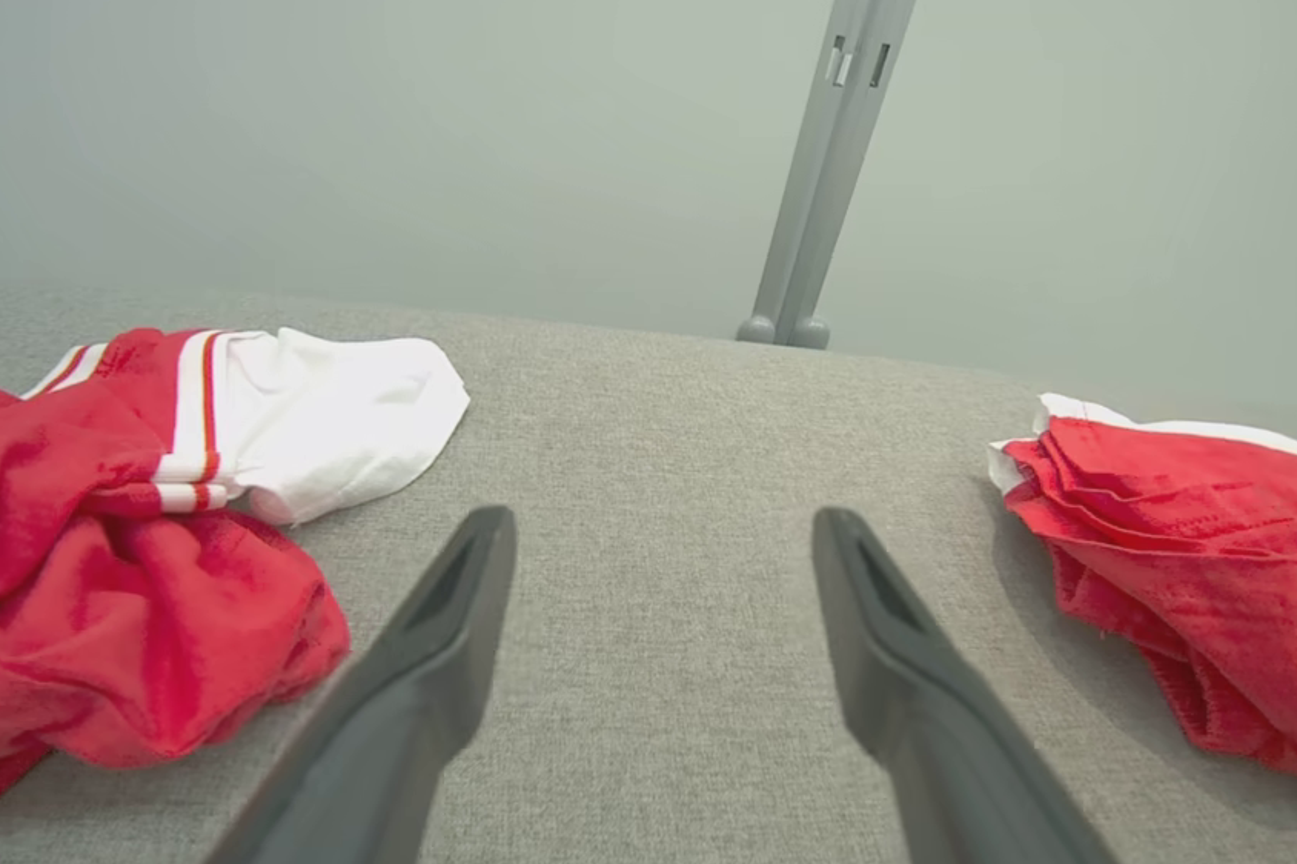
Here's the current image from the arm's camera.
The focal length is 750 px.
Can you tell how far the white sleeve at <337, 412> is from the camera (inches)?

10.0 inches

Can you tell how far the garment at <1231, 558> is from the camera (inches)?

8.5 inches

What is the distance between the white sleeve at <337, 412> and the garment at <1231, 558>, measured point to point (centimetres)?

28.4 centimetres

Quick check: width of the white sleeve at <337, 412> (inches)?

3.5 inches

